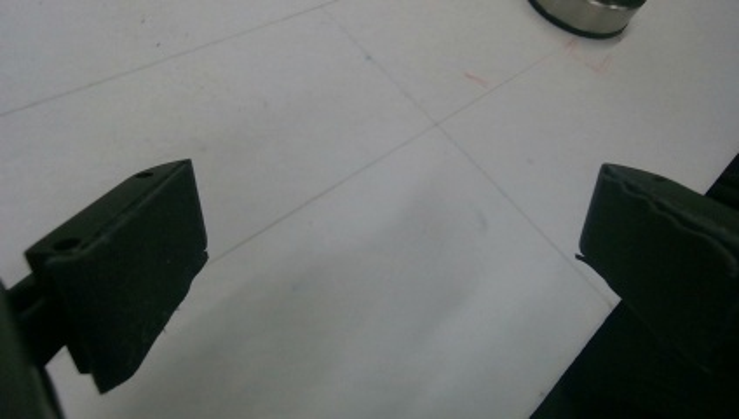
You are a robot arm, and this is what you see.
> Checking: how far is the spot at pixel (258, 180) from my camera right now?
Looking through the camera, the spot at pixel (258, 180) is about 0.148 metres away.
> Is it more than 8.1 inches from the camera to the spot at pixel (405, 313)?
no
